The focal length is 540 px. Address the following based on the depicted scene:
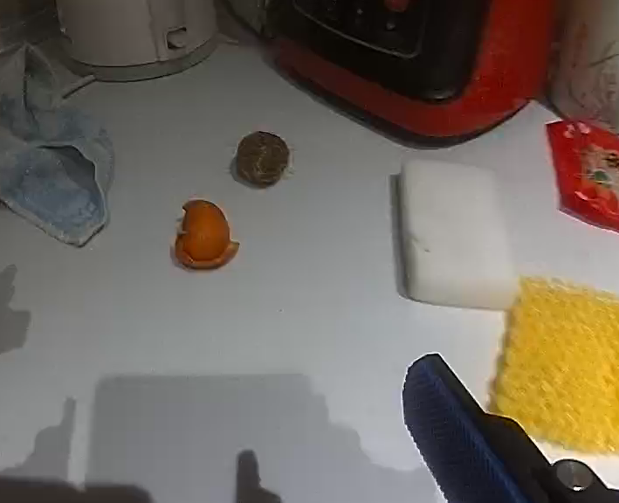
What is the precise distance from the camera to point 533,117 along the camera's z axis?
0.421m

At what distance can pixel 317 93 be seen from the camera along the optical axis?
425 millimetres

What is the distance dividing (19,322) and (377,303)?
7.47 inches

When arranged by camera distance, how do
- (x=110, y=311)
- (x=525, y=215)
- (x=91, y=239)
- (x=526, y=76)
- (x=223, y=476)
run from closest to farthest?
(x=223, y=476), (x=110, y=311), (x=91, y=239), (x=525, y=215), (x=526, y=76)

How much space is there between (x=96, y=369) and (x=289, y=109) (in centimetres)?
25.1

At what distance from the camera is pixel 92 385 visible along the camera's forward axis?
9.25 inches

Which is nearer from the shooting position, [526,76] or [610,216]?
[610,216]

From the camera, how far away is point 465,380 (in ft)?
0.824

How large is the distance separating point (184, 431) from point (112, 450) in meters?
0.033

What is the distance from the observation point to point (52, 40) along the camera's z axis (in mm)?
493

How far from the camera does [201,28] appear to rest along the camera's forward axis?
0.424m

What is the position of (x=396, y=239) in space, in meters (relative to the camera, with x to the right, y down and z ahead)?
(0.052, -0.006, 0.316)

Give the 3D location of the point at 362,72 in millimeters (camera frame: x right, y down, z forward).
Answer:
(41, -123, 363)

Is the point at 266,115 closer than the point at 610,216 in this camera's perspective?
No

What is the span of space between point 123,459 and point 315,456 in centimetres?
8.2

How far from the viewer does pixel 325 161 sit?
36.3 centimetres

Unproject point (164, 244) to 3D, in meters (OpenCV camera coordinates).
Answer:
(-0.083, -0.004, 0.303)

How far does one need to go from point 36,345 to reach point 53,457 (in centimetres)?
6.5

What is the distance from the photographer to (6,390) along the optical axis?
8.86 inches

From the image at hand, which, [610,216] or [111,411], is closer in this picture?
[111,411]

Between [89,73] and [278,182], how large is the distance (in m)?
0.212

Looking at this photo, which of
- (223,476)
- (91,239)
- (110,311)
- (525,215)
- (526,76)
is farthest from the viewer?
(526,76)

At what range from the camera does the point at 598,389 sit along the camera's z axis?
23.5cm
